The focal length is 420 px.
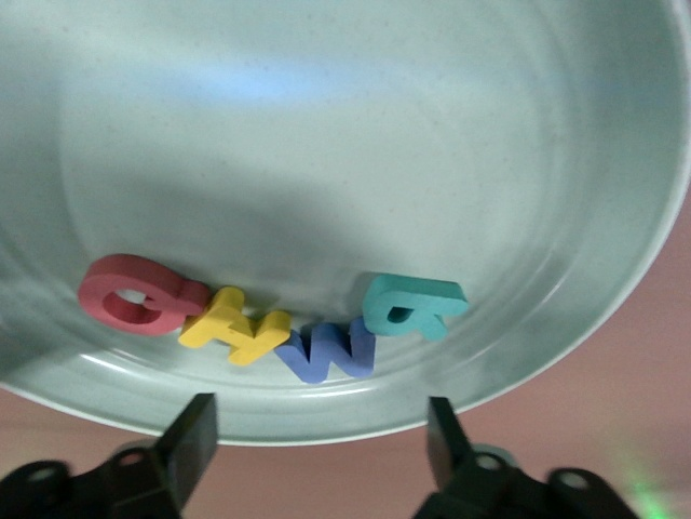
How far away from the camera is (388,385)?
179 millimetres

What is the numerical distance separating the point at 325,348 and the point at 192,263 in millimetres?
59

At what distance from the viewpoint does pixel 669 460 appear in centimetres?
35.1

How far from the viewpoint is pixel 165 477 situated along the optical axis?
0.104m

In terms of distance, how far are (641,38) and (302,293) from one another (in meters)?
0.111

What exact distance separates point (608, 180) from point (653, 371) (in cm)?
17.5

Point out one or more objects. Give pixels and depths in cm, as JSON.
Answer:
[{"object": "red letter", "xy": [136, 297], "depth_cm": 14.0}, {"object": "yellow letter", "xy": [232, 324], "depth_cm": 14.5}, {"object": "green plate", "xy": [356, 141], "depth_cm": 10.6}]

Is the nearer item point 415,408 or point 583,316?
point 583,316

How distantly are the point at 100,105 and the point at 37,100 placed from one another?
1.3cm

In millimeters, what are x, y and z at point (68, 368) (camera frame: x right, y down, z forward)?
(-98, 36, 146)

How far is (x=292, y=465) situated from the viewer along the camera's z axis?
284mm

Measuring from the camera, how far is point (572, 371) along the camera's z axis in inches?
8.53

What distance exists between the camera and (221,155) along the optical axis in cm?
10.6

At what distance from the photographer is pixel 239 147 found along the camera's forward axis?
4.13 inches

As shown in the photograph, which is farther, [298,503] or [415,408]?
[298,503]

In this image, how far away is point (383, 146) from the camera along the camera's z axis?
4.23 inches

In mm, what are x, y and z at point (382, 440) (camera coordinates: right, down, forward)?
(21, 111, 263)
